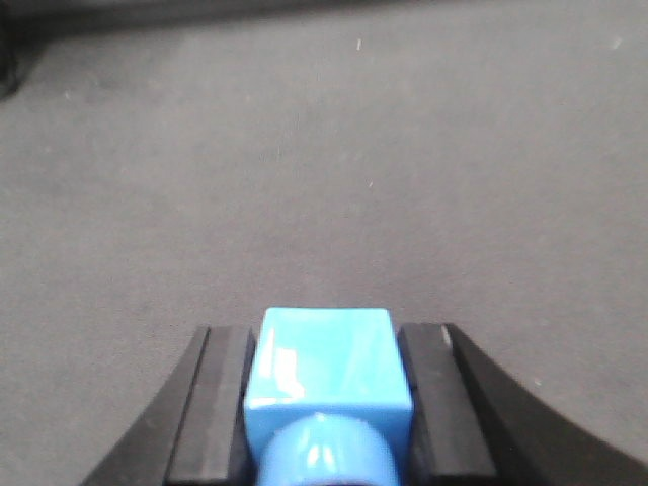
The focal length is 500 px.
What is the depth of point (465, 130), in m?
0.52
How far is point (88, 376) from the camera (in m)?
0.38
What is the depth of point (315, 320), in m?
0.11
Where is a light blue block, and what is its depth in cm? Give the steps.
Location: (322, 359)
Endpoints: (248, 385), (407, 386)
Size in pixels = √((407 - 248)² + (386 - 385)²) = 159 px
True size ≈ 3.0 cm
Distance from the camera = focal length × true size / size in pixels = 500 × 3.0 / 159 = 9.4 cm
